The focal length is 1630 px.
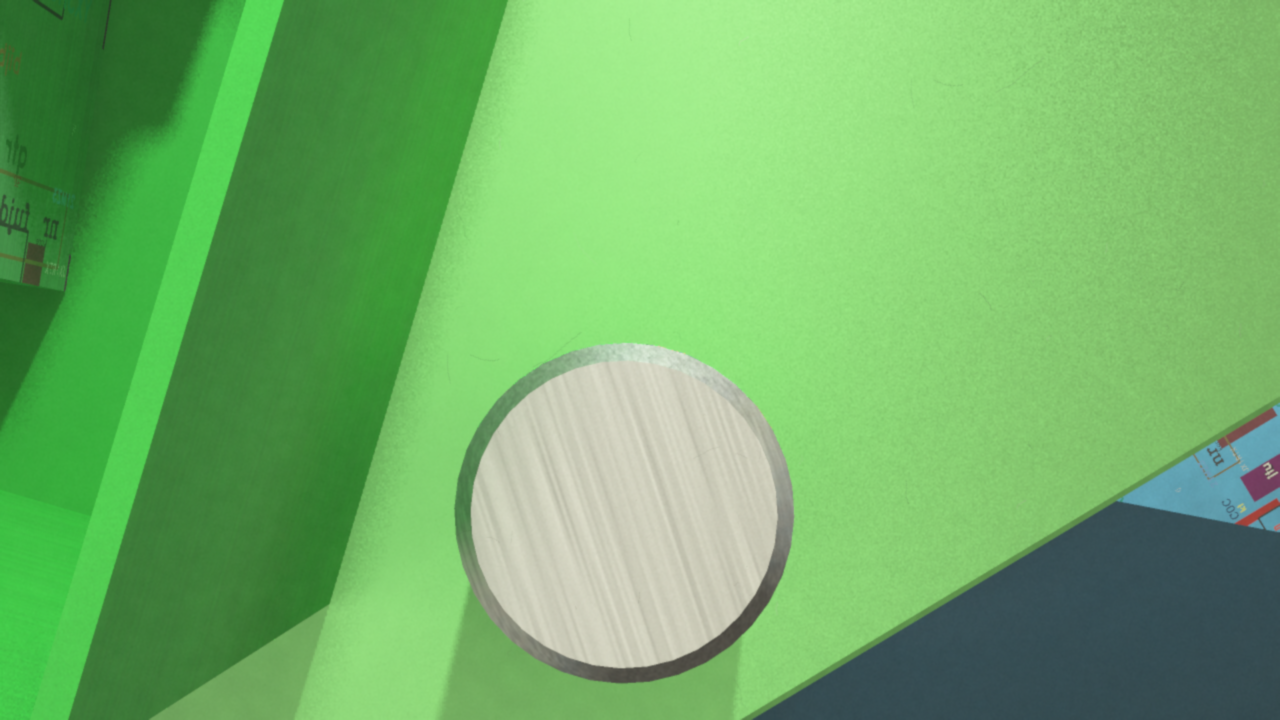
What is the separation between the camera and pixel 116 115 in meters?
0.461

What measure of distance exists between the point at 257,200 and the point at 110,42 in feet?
0.748

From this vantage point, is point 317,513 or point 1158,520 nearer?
point 317,513

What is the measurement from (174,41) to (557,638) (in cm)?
21.9

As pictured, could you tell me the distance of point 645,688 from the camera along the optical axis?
18.08 inches

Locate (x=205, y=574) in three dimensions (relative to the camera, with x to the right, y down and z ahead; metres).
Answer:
(-0.080, 0.039, 0.300)

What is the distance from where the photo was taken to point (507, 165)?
464 mm

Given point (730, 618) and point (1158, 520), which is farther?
point (1158, 520)

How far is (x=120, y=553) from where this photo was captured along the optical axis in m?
0.242

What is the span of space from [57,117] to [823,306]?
21.5cm

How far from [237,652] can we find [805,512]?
174 millimetres

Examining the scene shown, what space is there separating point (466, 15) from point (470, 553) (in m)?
0.137

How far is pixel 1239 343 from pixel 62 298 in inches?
13.10

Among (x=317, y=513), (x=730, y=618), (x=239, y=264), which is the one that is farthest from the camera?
(x=317, y=513)

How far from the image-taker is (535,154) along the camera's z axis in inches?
18.26

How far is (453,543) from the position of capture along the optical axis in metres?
0.460

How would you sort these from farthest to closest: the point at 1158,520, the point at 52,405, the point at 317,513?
the point at 1158,520, the point at 52,405, the point at 317,513

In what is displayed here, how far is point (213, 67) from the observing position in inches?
18.16

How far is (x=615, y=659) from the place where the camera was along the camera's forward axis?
0.350 meters

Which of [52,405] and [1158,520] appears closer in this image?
[52,405]

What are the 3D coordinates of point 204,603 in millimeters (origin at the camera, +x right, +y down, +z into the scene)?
(-82, 46, 306)

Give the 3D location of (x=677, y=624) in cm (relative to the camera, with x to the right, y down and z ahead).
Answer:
(0.8, 5.7, 35.0)

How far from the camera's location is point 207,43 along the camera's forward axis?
0.461m
